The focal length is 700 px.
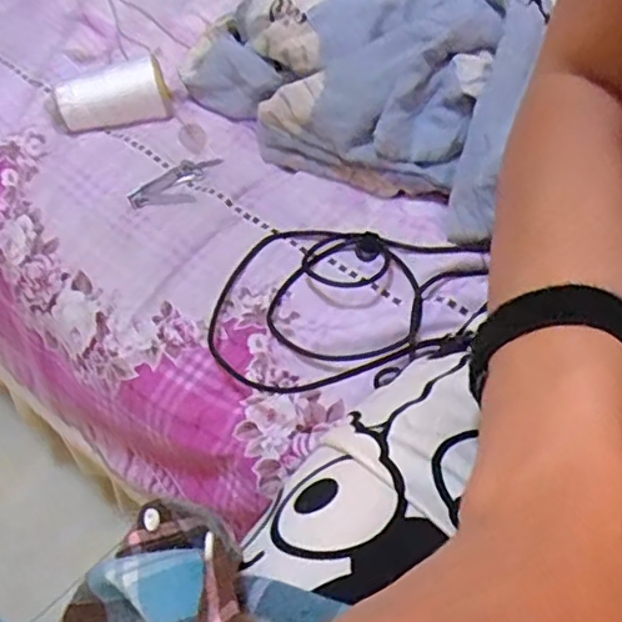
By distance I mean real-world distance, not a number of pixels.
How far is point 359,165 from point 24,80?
0.376 metres

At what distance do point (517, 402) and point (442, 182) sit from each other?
0.426m

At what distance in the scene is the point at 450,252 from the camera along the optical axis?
2.018ft

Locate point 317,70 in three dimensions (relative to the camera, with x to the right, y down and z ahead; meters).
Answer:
(0.008, -0.221, 0.675)

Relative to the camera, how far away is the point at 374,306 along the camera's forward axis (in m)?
0.598

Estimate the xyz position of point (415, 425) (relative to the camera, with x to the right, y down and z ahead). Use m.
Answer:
(0.051, 0.056, 0.333)

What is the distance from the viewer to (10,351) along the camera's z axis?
32.40 inches

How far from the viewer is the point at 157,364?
0.604 metres

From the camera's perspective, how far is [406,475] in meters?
0.304

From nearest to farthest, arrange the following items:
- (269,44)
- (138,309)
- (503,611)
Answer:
(503,611)
(138,309)
(269,44)

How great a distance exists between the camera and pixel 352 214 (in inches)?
26.18

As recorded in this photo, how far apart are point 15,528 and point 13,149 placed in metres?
0.530

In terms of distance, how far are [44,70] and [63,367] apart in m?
0.327

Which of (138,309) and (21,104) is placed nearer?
(138,309)

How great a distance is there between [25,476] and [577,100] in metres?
0.913

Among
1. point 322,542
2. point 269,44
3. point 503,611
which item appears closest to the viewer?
point 503,611

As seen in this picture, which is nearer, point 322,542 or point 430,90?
point 322,542

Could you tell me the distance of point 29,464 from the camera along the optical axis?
99.1 cm

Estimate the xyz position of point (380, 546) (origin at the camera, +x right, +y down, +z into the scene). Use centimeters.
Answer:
(2.9, 9.8, 28.1)

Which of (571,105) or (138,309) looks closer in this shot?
(571,105)

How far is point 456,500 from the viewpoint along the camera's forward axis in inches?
11.57

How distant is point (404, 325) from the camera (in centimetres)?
57.3

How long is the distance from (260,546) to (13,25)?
72.3 centimetres
